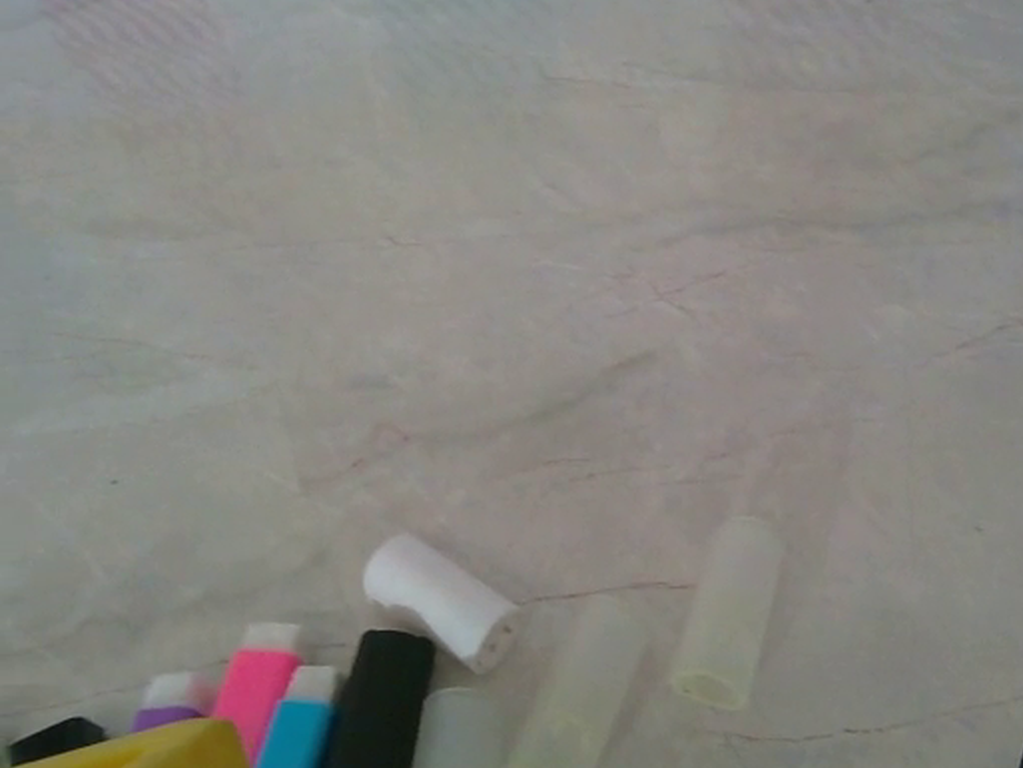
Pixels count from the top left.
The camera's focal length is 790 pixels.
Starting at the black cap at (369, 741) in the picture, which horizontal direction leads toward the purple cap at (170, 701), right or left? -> Left.
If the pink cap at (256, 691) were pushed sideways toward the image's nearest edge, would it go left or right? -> Left.
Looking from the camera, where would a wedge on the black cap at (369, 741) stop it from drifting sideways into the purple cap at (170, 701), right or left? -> Left.
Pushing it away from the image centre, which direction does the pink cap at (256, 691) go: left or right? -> Left.
